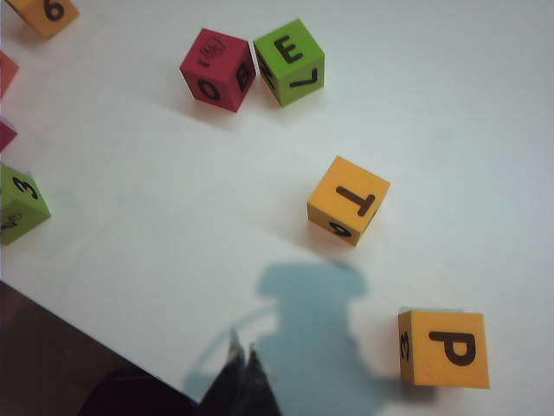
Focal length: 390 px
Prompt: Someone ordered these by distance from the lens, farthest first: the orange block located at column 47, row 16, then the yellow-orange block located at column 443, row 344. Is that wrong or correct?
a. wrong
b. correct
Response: b

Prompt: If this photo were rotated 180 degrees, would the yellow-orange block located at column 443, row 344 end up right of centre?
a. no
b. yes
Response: a

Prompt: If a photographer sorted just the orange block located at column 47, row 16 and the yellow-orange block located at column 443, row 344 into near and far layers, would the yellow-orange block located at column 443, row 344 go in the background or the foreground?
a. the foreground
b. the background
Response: a

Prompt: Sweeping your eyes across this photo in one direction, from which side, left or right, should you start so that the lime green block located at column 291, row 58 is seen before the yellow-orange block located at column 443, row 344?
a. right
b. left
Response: b

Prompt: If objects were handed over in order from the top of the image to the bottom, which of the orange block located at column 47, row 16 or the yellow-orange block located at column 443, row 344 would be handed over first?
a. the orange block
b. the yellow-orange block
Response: a

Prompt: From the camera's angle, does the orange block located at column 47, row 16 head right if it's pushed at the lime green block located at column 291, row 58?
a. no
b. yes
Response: b

